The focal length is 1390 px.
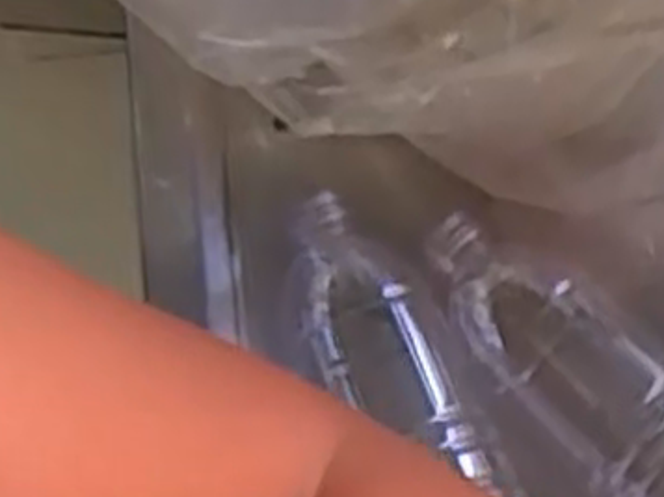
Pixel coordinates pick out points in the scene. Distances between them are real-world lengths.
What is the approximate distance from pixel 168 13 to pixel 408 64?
102mm

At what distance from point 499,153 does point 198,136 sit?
0.160 m

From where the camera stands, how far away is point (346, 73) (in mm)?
555

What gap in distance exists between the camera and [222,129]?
0.619 m

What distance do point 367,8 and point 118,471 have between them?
0.903 feet

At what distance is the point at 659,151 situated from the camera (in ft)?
1.681

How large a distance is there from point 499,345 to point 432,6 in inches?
5.29

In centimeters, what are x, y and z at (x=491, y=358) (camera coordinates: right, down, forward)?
(6.0, 4.1, 52.2)

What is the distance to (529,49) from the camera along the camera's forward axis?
1.715ft

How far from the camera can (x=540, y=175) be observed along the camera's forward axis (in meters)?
0.538

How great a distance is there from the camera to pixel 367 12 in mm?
537

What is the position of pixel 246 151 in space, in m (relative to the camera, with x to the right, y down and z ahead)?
(-0.037, -0.042, 0.618)

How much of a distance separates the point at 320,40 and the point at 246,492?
25.7cm

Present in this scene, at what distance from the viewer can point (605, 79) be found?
0.510m

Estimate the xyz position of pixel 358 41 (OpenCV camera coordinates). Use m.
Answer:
(0.010, -0.080, 0.544)

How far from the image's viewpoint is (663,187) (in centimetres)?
51.6

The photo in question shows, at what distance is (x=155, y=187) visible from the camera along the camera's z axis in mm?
674
